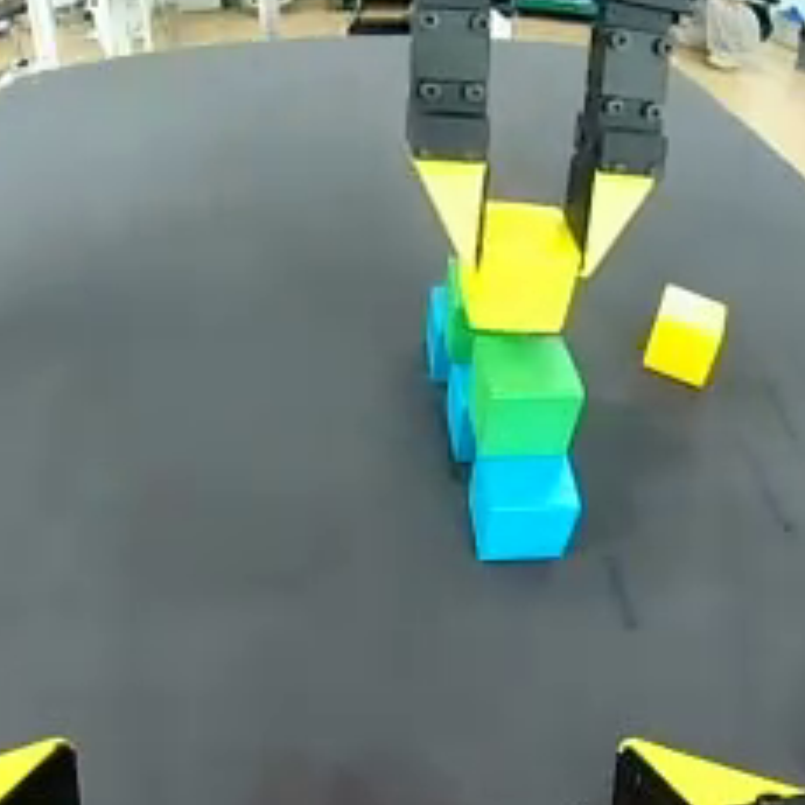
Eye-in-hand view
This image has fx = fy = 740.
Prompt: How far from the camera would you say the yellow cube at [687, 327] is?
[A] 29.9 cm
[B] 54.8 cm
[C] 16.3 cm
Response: [A]

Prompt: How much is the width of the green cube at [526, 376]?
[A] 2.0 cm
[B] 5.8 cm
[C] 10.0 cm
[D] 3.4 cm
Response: [D]

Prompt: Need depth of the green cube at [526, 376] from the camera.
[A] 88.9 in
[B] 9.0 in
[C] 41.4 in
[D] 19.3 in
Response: [B]

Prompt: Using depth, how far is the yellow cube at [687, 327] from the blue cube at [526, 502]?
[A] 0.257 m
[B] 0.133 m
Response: [B]

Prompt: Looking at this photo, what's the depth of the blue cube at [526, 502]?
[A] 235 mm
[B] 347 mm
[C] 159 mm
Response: [A]

